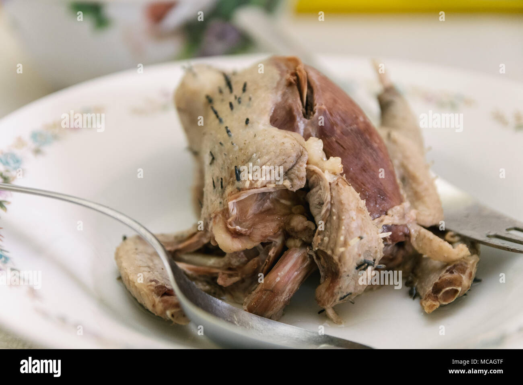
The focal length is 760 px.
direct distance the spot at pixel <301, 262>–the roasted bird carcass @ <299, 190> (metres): 0.025
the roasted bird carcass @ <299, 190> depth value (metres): 0.267
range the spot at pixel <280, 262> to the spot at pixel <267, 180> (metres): 0.030
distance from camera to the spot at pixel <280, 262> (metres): 0.263
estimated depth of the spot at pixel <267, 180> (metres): 0.253
